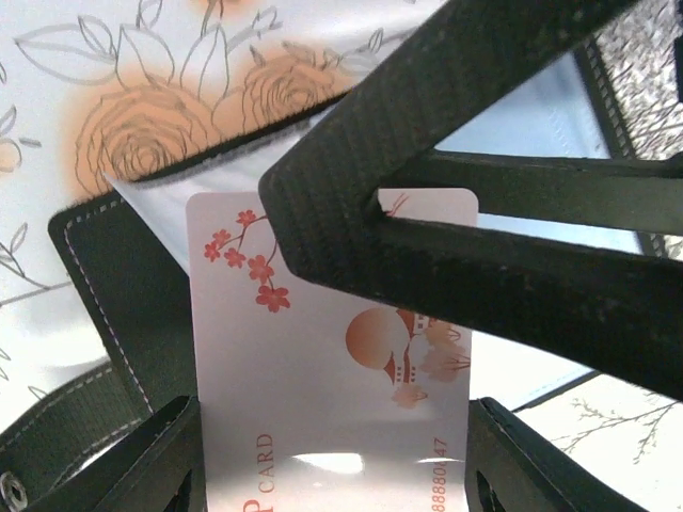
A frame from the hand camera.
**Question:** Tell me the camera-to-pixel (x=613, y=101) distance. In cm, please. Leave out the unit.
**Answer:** 13

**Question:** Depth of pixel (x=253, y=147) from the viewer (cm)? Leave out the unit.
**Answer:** 12

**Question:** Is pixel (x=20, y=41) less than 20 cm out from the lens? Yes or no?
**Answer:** yes

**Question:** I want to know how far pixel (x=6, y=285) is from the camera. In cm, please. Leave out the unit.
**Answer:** 12

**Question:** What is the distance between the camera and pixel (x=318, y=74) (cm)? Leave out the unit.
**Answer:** 13

